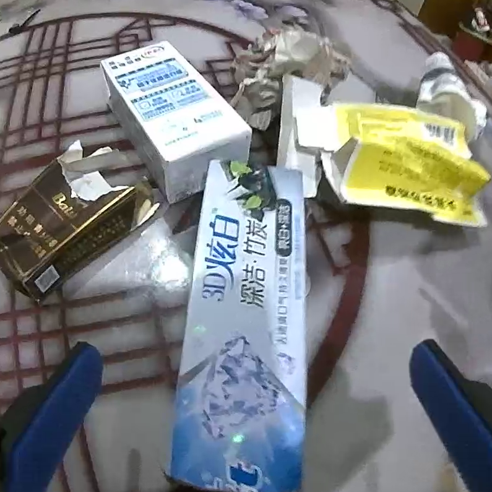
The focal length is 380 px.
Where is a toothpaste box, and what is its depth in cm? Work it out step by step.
Pixel: (242, 338)
Endpoints: (185, 322), (305, 335)
Span in the image = √((305 − 185)² + (335 − 322)²) = 121 px
Actual span ≈ 4.7 cm
Depth = focal length × actual span ÷ span in the image = 380 × 4.7 ÷ 121 = 14.8 cm
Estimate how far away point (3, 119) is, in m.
0.232
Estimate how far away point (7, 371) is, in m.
0.149
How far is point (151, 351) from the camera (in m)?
0.169
